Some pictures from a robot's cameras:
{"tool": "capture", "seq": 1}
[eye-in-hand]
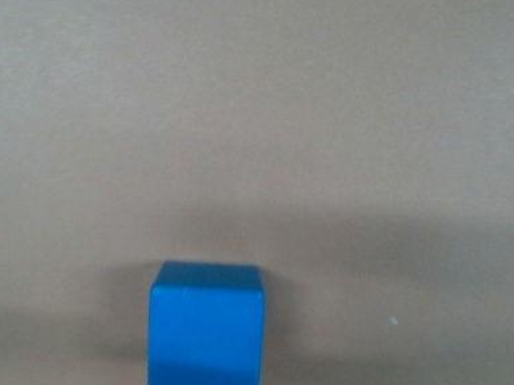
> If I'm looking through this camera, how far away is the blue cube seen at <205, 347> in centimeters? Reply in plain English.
21.7 centimeters.
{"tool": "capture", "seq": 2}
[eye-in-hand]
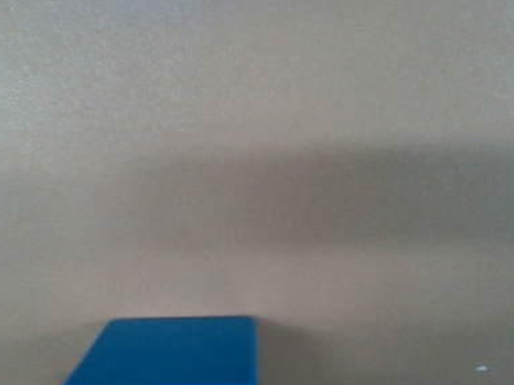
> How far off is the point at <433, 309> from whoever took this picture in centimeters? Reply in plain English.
About 16.9 centimeters.
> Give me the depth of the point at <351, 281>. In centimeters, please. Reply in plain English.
About 16.7 centimeters from the camera.
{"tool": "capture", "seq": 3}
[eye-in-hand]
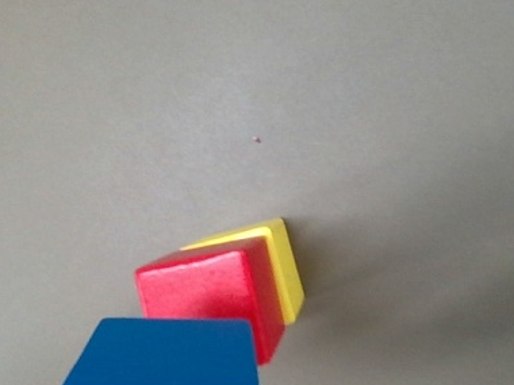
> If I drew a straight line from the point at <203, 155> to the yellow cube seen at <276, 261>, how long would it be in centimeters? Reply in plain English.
About 8.7 centimeters apart.
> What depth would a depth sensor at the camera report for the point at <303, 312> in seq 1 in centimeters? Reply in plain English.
Approximately 26.8 centimeters.
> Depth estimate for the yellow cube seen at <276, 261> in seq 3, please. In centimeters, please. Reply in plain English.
It's 25.5 centimeters away.
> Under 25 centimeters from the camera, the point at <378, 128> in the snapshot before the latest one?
Yes.
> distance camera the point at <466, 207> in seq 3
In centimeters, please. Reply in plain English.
Looks like 28.6 centimeters.
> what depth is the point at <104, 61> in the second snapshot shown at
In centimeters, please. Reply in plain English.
Roughly 15.7 centimeters.
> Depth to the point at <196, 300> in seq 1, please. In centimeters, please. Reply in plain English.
It's roughly 21.5 centimeters from the lens.
